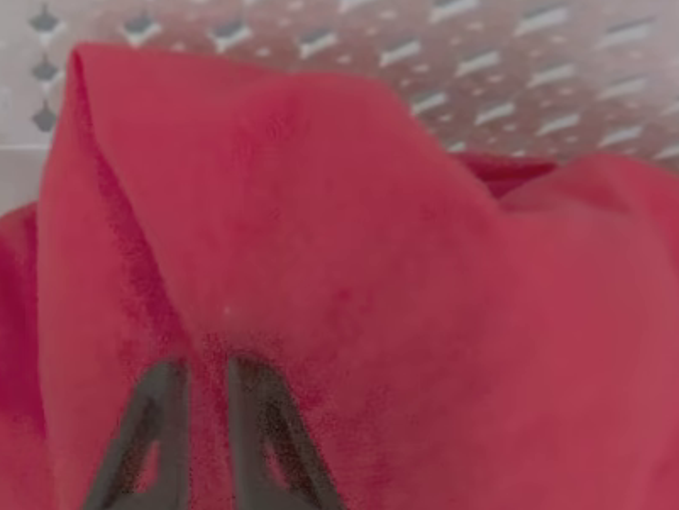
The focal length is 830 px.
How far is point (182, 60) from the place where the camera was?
0.095 m

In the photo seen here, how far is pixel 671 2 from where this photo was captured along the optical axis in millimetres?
95

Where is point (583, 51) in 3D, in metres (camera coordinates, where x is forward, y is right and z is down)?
(0.107, 0.029, -0.025)

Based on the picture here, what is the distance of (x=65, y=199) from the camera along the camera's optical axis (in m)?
0.095

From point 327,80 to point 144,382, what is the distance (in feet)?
0.130

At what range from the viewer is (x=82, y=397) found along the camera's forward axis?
0.095 m

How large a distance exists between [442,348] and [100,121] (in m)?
0.046

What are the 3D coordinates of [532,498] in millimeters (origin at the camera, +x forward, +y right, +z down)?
(90, 20, 25)

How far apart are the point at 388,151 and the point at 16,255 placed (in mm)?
52

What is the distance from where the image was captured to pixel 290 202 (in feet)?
0.307

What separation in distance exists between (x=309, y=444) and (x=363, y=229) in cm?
2.4

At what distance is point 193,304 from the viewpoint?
0.308 ft

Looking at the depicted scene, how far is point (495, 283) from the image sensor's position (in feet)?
0.298

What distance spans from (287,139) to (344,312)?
0.80 inches

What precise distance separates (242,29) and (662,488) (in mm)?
73

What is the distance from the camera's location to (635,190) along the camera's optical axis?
107 mm

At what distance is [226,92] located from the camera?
9.4 centimetres

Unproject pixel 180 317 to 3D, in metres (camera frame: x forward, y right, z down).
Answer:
(0.094, -0.018, 0.007)
